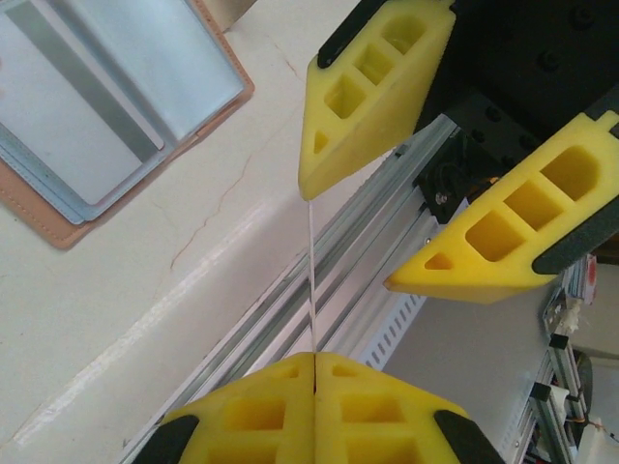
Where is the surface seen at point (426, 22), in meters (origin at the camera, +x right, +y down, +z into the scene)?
(0.031, -0.057, 0.102)

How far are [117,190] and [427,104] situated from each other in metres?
0.161

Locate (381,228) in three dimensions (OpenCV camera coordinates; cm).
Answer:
(6.8, -0.3, 36.4)

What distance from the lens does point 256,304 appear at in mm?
278

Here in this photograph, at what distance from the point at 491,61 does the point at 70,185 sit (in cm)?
19.3

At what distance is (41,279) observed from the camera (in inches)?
7.56

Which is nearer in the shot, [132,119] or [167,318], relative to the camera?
[132,119]

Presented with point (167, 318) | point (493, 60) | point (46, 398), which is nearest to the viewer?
point (493, 60)

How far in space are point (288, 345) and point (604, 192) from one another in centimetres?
24.9

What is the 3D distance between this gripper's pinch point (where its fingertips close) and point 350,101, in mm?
76

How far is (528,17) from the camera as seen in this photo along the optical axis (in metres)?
0.106

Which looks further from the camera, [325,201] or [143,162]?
[325,201]

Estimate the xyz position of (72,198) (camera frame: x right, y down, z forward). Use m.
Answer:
(-0.120, -0.017, 0.190)

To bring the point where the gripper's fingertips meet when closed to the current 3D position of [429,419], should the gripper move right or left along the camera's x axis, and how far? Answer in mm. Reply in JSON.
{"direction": "right", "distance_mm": 18}

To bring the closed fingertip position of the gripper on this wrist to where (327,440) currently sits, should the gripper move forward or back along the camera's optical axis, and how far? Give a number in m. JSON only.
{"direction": "back", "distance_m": 0.037}

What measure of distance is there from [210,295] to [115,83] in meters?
0.137

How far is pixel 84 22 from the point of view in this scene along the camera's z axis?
189mm

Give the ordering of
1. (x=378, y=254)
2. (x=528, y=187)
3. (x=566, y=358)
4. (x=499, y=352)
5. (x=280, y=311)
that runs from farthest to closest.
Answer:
(x=566, y=358)
(x=499, y=352)
(x=378, y=254)
(x=280, y=311)
(x=528, y=187)

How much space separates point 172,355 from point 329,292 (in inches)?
5.39

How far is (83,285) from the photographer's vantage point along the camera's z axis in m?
0.205

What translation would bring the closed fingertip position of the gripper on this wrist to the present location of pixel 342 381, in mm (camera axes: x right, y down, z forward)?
(5, -5, -19)

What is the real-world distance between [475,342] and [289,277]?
334 millimetres

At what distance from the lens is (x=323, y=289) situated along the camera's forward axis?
1.052 feet

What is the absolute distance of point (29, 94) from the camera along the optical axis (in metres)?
0.175

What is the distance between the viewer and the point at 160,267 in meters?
0.231

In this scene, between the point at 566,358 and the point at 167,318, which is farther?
the point at 566,358

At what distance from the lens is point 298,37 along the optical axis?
0.289m
